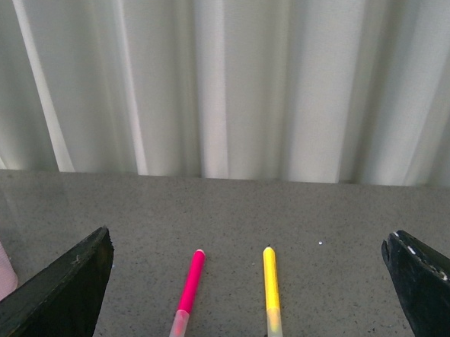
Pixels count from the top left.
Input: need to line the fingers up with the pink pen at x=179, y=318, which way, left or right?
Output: left
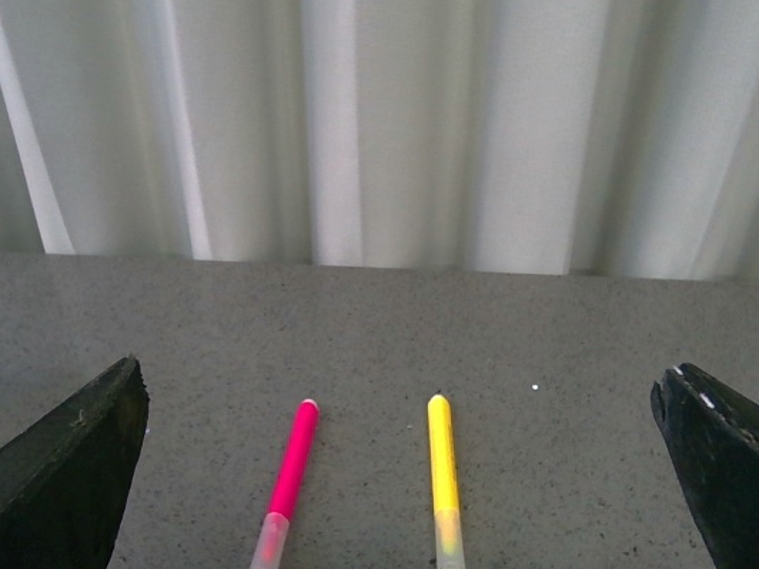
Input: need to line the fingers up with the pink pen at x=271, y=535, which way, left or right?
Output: left
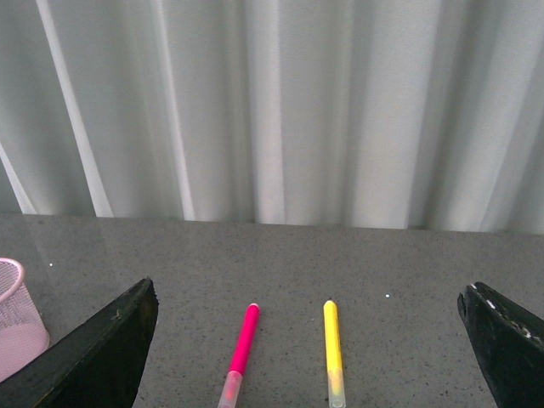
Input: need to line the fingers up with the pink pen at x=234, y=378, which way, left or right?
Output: left
